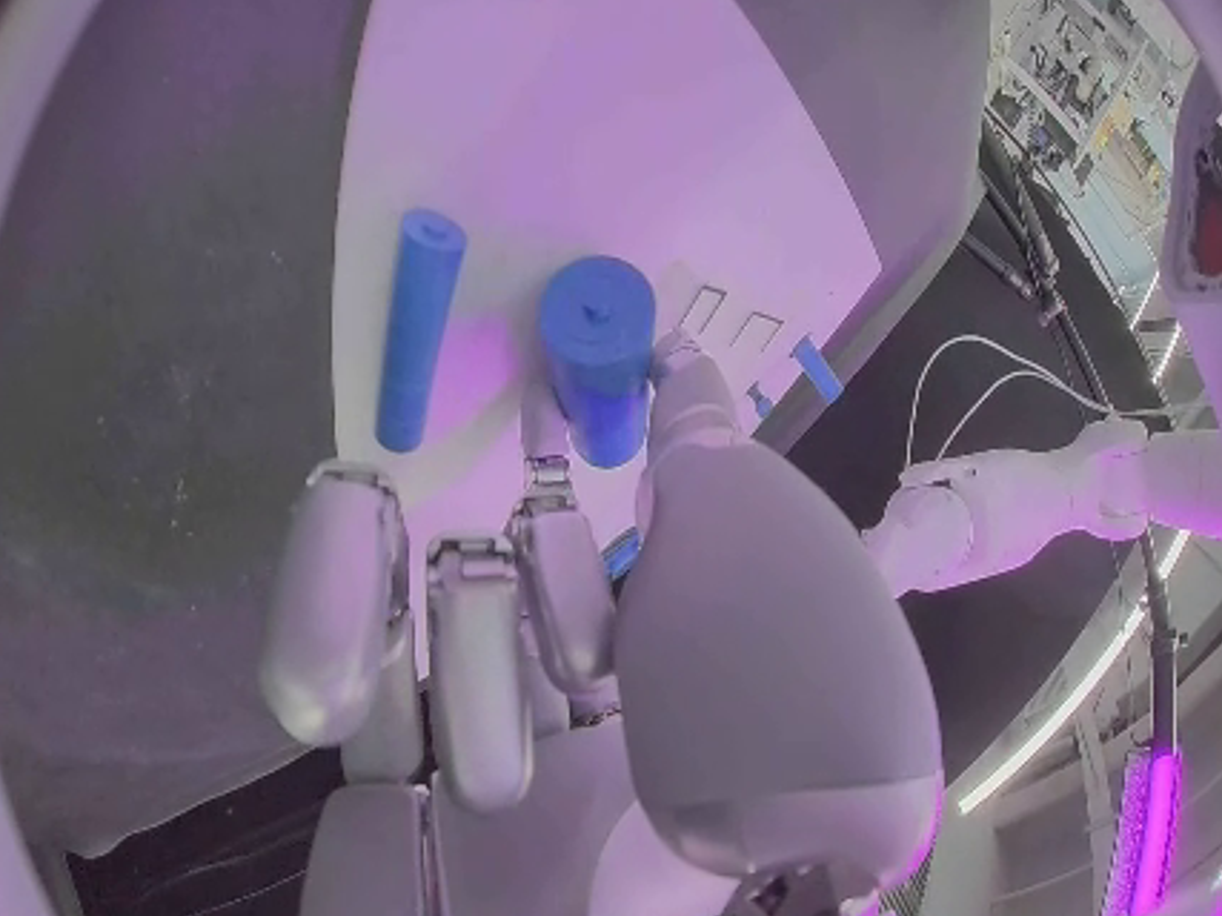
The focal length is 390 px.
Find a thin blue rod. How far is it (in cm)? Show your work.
Location: (413, 322)
Edges: (399, 452), (436, 214)
Size in pixels = √((436 - 399)² + (452 - 214)²) = 241 px
True size ≈ 4.8 cm
Depth = focal length × true size / size in pixels = 390 × 4.8 / 241 = 7.8 cm
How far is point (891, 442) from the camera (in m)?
0.668
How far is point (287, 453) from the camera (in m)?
0.086
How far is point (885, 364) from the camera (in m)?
0.644
